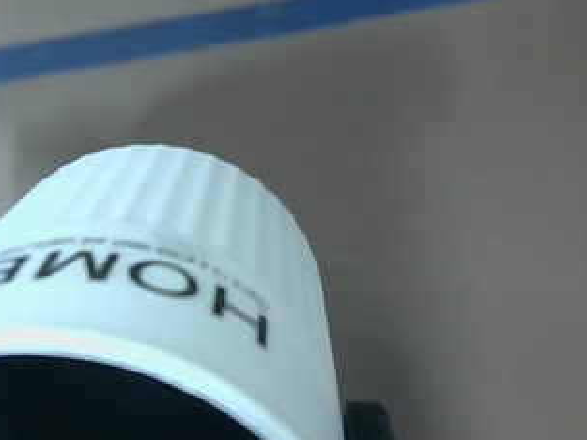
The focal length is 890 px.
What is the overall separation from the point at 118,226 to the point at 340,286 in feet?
0.430

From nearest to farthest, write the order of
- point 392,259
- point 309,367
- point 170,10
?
point 309,367 < point 170,10 < point 392,259

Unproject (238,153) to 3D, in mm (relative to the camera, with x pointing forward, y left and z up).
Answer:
(252, 16, 19)

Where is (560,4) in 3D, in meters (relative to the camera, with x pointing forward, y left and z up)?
(0.244, -0.073, 0.059)

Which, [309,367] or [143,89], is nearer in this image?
[309,367]

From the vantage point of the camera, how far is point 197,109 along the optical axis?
248 millimetres

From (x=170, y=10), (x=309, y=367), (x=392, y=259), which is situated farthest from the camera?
(x=392, y=259)

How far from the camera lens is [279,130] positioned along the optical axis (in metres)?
0.250

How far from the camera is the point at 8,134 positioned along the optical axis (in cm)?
24.7

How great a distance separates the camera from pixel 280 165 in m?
0.253

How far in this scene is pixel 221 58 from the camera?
24.4cm

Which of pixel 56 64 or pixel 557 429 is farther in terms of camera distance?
pixel 557 429

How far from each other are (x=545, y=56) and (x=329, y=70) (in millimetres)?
60

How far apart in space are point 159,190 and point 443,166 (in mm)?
118

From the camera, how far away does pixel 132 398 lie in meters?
0.209

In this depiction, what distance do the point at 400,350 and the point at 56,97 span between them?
12.4 cm

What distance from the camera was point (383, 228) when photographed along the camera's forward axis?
259 mm

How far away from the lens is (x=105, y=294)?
12.1 cm

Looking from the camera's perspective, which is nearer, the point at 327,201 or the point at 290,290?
the point at 290,290

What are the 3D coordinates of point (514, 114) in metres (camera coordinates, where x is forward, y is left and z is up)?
(0.252, -0.062, 0.030)

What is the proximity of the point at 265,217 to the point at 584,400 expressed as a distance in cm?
15.0

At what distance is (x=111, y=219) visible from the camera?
0.143m

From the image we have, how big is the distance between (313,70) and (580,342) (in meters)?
0.113
